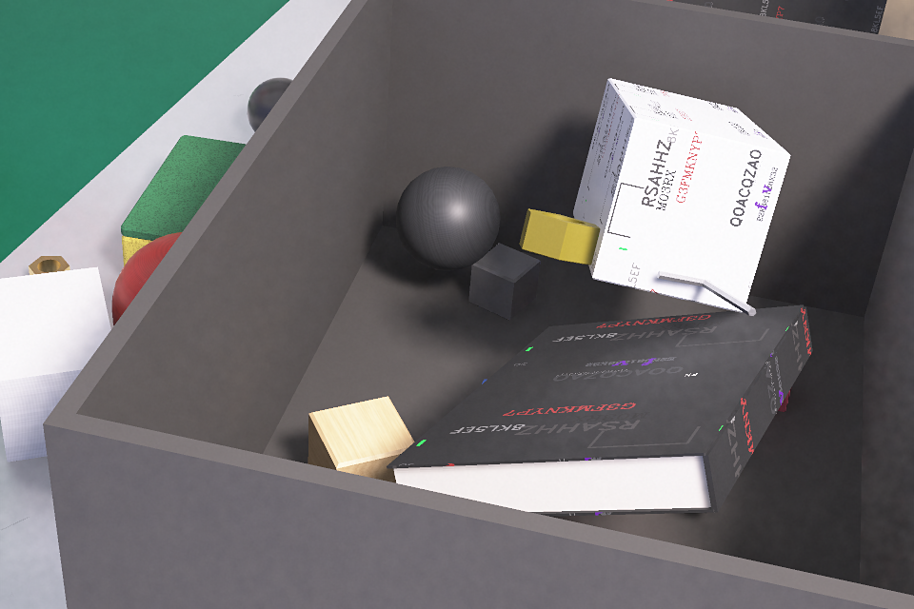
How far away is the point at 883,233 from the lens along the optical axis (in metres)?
0.797

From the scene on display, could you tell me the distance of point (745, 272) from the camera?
642 mm

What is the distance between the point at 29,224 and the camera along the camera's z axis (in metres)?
2.291

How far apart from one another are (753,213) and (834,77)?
15.6 cm

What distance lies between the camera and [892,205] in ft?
2.578

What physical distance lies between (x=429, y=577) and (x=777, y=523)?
0.279 metres

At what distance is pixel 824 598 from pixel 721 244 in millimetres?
239

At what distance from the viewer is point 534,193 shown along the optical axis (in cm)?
83.4

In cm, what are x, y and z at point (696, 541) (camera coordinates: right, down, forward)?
(11.1, 11.0, 67.6)

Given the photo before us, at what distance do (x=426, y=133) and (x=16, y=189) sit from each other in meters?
1.692

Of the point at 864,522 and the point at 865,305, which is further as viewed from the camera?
the point at 865,305

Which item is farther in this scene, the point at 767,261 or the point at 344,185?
the point at 767,261

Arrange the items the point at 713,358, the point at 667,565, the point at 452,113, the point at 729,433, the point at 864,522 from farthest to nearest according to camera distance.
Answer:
the point at 452,113 → the point at 864,522 → the point at 713,358 → the point at 729,433 → the point at 667,565

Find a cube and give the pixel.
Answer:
[504,281]

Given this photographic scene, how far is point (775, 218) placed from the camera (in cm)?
80.7

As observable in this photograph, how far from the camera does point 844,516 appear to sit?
0.697 meters

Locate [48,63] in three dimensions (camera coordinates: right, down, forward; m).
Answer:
(-0.763, -0.450, 2.721)

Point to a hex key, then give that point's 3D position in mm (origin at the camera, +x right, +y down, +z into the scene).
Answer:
(709, 287), at (109, -7, 629)

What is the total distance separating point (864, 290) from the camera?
82.0 cm
